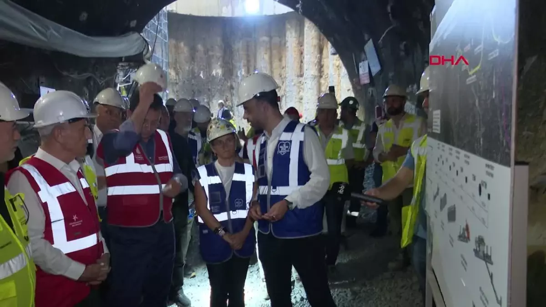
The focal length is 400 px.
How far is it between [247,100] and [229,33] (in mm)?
17339

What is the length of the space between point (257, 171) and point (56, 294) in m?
1.44

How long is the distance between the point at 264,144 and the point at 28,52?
4406 millimetres

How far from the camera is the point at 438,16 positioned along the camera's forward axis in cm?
175

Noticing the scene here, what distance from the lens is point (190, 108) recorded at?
5.47 m

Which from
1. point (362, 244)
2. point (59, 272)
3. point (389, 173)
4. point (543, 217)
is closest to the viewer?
point (543, 217)

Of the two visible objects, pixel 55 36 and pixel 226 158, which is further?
pixel 55 36

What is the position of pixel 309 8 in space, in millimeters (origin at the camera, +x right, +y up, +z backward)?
(875, 3513, -9641)

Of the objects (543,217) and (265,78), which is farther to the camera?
(265,78)

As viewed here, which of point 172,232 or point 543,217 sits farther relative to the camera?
point 172,232

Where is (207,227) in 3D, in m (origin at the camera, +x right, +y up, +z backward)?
(-0.51, -0.57, -3.08)

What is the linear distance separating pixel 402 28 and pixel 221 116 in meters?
6.70

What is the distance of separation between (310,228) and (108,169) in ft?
4.75

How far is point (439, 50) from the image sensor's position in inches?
62.8

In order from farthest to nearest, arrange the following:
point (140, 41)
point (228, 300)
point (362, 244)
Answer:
point (140, 41) > point (362, 244) > point (228, 300)

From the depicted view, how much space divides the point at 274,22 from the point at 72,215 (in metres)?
17.9

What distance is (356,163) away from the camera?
6137 mm

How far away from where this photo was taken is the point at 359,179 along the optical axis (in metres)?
6.34

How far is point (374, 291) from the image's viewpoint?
4301 millimetres

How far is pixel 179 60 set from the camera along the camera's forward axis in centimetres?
1878

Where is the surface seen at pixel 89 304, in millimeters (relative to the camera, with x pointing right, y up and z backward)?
(-1059, -871, -2303)

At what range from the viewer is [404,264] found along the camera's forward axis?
15.7 ft

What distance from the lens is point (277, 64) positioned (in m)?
19.2
